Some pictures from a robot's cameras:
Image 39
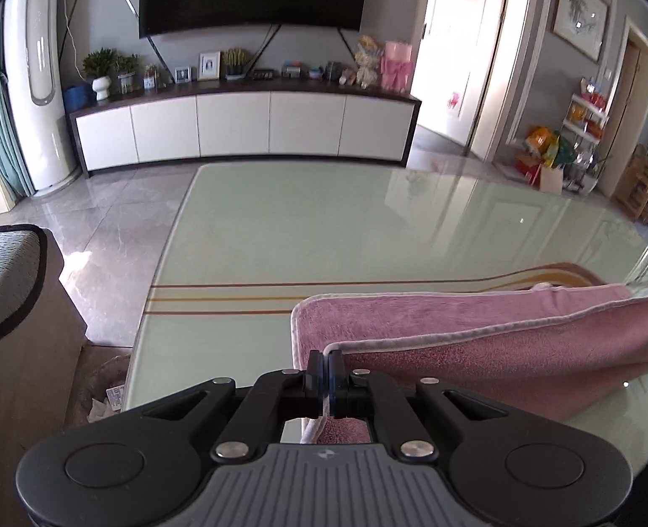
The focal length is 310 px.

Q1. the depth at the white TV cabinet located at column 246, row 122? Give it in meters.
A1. 1.45 metres

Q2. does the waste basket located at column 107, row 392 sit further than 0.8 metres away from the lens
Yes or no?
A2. no

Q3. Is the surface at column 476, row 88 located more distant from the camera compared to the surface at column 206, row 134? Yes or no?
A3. yes

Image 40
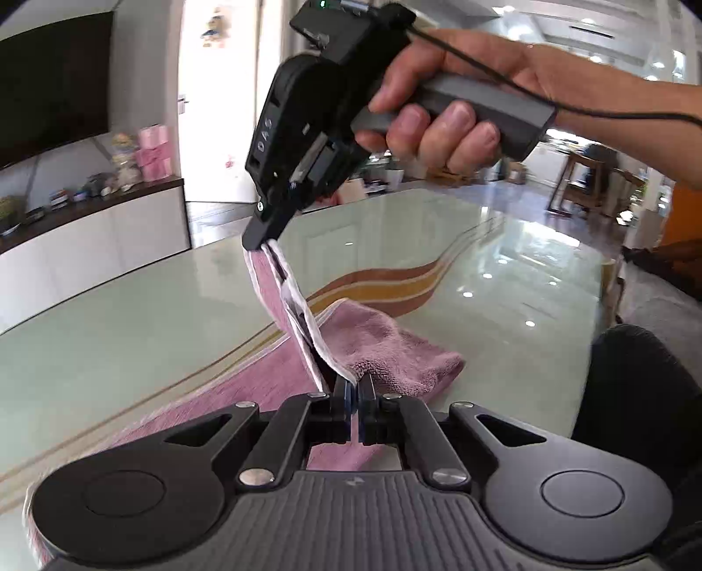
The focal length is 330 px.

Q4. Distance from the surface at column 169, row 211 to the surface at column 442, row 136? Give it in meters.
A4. 1.60 metres

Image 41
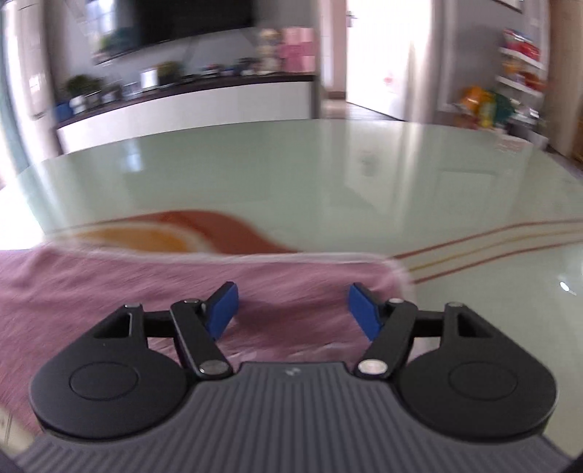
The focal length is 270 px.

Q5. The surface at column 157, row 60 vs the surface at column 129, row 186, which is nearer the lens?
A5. the surface at column 129, row 186

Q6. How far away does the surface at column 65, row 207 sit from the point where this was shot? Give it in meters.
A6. 0.29 metres

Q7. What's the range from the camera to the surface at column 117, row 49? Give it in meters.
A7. 1.30 metres

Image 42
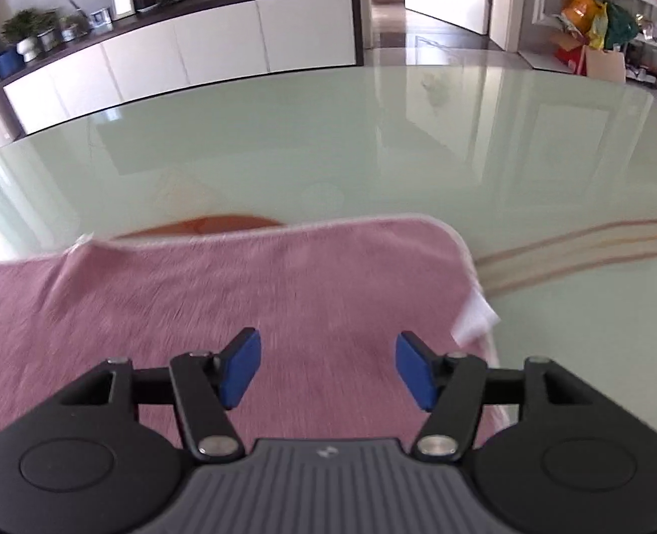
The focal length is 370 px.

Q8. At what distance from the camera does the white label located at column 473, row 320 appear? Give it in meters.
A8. 0.20 metres

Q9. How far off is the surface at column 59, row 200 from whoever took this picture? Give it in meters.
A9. 0.33 metres

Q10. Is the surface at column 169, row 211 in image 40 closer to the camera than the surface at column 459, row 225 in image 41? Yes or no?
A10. no

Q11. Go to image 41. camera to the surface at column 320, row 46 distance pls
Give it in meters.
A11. 1.43 metres

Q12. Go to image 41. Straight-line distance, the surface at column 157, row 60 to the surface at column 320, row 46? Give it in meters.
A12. 1.13 metres

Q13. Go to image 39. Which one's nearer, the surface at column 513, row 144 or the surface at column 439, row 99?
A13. the surface at column 513, row 144

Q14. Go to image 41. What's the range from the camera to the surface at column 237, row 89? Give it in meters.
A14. 1.36 metres

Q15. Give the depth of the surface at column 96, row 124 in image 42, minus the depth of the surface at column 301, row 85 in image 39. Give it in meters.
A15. -0.98 metres

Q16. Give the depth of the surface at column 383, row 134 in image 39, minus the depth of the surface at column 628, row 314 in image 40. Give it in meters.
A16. 0.85 metres

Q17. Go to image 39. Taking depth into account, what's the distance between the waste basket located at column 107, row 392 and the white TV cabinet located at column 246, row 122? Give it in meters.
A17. 1.39 metres

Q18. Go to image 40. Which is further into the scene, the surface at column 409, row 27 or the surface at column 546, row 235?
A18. the surface at column 546, row 235

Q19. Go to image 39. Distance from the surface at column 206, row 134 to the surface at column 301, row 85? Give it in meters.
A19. 0.54 metres

